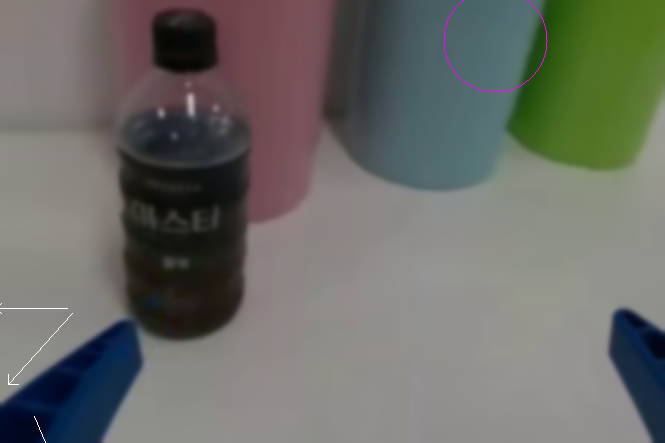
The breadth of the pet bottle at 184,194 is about 66 millimeters.
